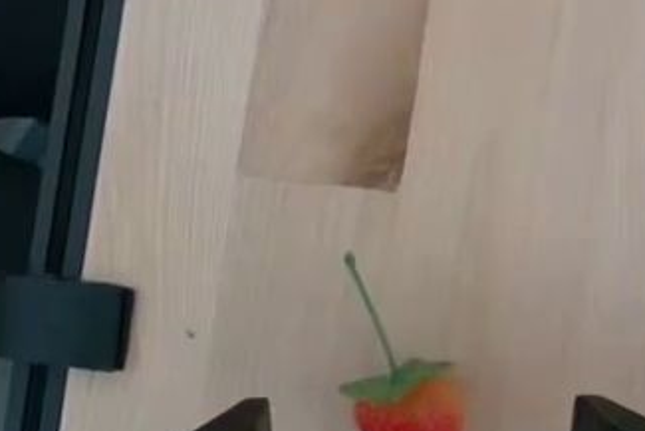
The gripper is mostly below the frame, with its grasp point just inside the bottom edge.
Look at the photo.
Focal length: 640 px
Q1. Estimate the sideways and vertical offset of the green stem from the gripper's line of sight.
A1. left 1.3 cm, then up 0.9 cm

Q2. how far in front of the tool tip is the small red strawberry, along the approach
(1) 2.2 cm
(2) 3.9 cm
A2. (2) 3.9 cm

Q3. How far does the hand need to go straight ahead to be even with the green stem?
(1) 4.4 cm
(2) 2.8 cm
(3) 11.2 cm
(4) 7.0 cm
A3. (4) 7.0 cm

